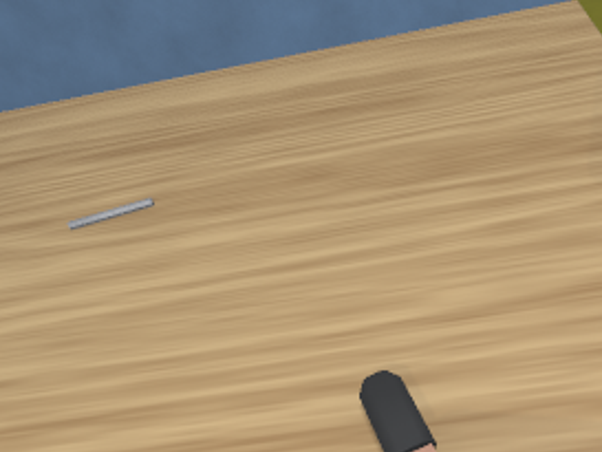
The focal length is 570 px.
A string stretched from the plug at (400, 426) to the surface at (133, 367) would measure fourteen centimetres.
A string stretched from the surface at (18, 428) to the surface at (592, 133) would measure thirty-two centimetres.
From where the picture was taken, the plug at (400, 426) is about nineteen centimetres away.
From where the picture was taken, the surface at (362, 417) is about twenty-one centimetres away.
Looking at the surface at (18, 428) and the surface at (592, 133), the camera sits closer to the surface at (18, 428).
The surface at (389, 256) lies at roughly twenty-eight centimetres from the camera.
